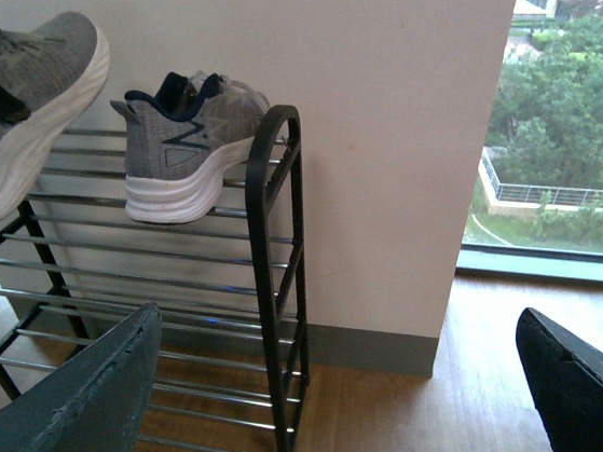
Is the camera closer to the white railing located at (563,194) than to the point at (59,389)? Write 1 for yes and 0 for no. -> 0
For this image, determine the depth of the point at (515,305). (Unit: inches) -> The camera is 43.0 inches from the point at (515,305).
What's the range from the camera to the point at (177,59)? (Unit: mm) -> The point at (177,59) sits about 569 millimetres away.
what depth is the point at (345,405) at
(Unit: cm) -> Around 84.7 centimetres.
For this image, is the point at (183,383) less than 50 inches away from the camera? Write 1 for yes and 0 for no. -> 1
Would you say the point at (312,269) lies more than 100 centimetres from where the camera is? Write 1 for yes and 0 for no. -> 0
